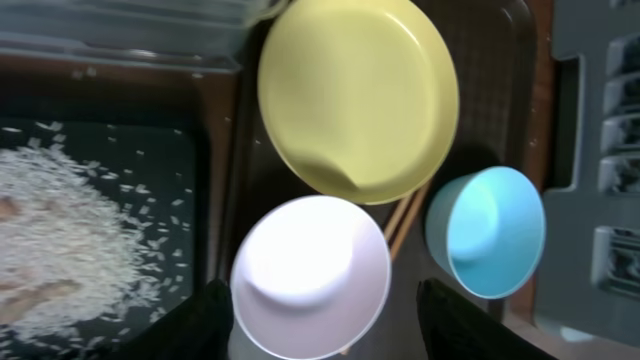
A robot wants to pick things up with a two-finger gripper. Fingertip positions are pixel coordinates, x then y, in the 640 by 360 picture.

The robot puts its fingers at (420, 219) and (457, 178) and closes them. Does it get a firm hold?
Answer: No

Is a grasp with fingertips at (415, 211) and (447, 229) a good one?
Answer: Yes

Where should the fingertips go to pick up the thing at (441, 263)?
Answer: [[415, 194], [462, 203]]

